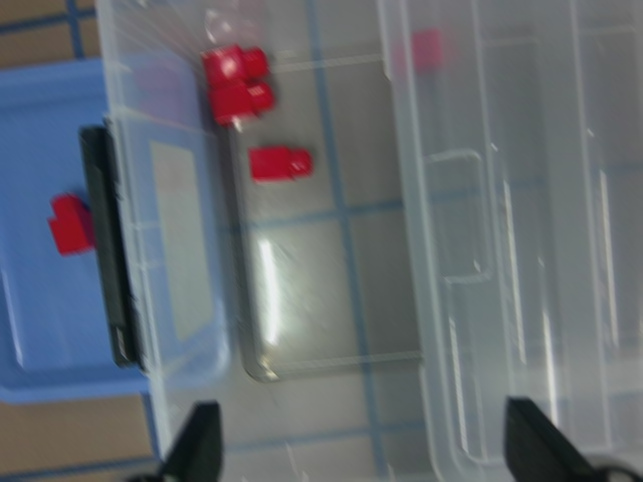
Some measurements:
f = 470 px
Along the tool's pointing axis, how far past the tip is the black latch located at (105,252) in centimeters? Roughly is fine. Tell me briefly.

18 cm forward.

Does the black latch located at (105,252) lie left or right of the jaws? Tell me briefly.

Left, judging by the image.

